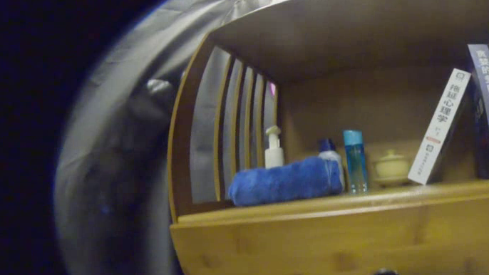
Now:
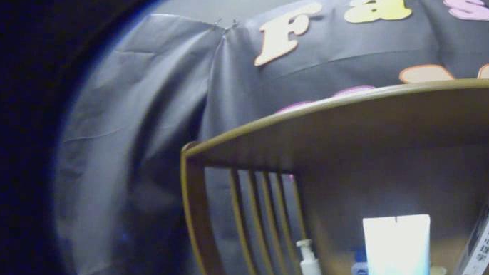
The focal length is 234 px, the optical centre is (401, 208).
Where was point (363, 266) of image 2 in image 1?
[327, 154]
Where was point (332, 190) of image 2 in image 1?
[308, 98]
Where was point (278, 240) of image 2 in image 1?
[249, 129]
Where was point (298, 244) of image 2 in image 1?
[267, 132]
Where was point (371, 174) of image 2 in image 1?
[345, 83]
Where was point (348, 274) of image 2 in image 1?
hidden
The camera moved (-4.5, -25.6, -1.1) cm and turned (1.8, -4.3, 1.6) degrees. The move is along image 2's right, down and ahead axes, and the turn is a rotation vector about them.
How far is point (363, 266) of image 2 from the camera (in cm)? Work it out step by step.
In image 1: (327, 154)
Lens distortion: too large to triangulate
Depth ~ 49.9 cm
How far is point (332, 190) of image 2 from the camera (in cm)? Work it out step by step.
In image 1: (308, 98)
Lens distortion: too large to triangulate
Depth ~ 54.5 cm
